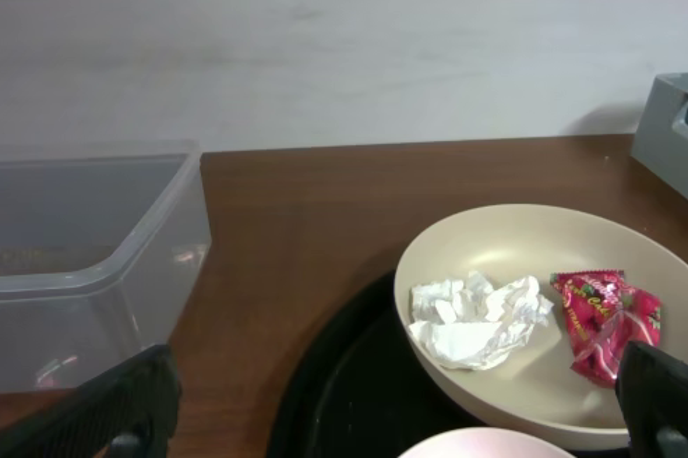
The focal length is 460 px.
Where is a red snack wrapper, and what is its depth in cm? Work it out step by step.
Pixel: (613, 312)
Endpoints: (569, 333), (660, 312)
Span in the image = √((660 - 569)² + (333 - 312)²) = 93 px
True span ≈ 5.9 cm
Depth = focal length · true span / span in the image = 460 · 5.9 / 93 = 29.2 cm
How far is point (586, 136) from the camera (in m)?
0.635
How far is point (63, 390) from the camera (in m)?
0.282
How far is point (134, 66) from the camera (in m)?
0.531
